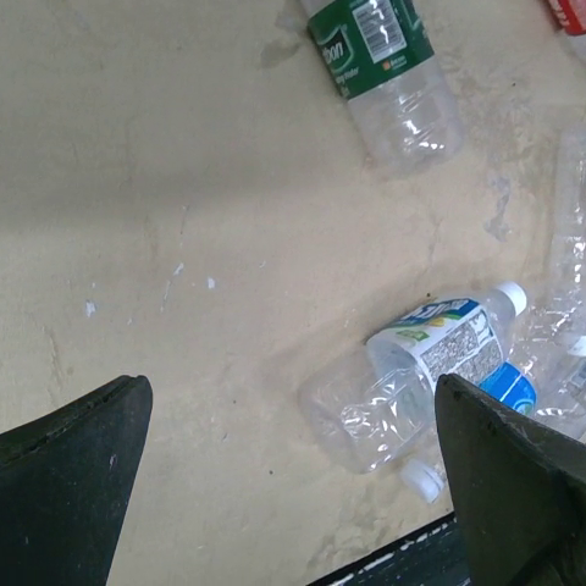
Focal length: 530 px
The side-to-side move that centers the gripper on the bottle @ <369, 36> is 1.5 in right.
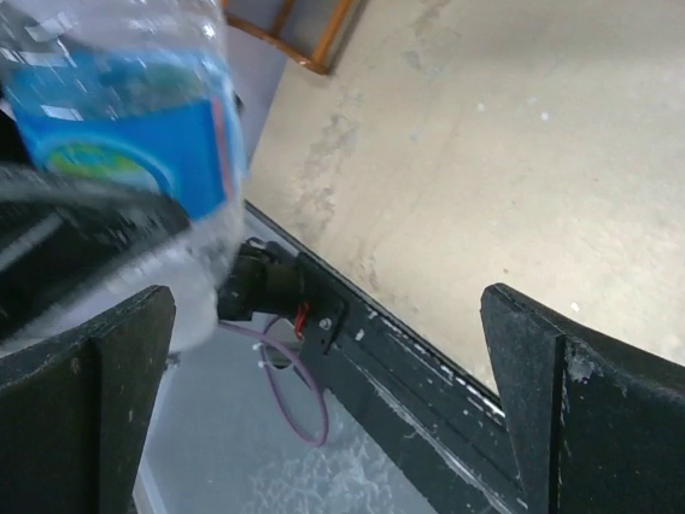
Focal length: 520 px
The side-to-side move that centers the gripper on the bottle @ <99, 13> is 2.2 in left.
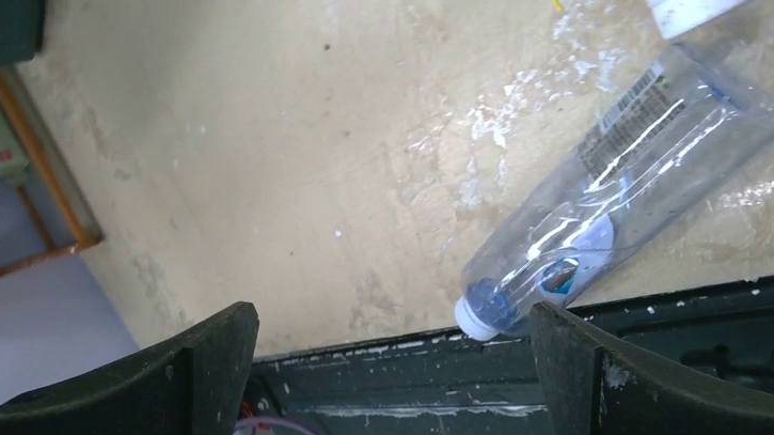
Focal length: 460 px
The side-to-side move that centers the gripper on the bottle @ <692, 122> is 4.2 in right.
